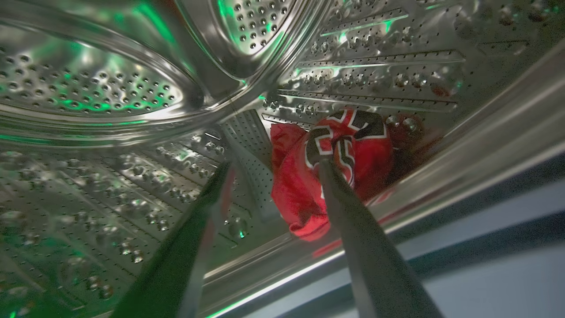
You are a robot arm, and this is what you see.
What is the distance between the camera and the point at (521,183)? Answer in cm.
10.0 centimeters
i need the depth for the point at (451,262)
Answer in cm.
12.4 centimeters
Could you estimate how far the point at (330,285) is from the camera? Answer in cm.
16.8 centimeters
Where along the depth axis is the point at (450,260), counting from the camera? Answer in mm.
125 millimeters
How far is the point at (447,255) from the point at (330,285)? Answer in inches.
3.3 inches
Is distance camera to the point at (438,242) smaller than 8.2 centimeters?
No
